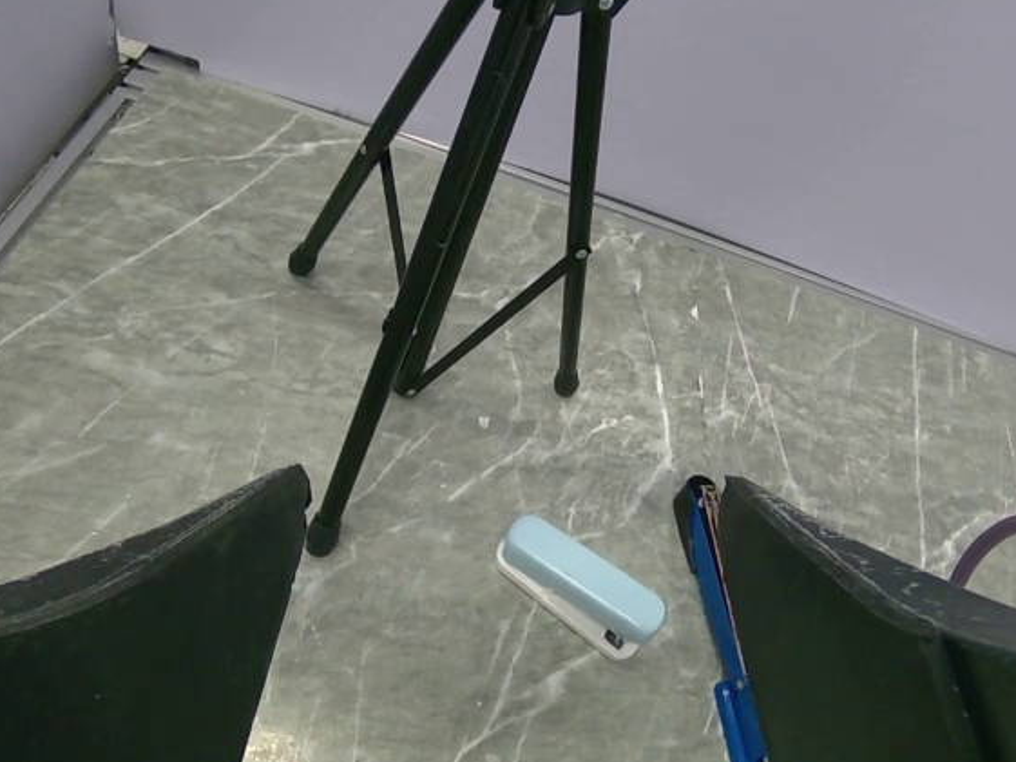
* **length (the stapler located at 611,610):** 10 cm
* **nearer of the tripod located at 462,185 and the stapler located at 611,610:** the tripod
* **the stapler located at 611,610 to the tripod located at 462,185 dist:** 25 cm
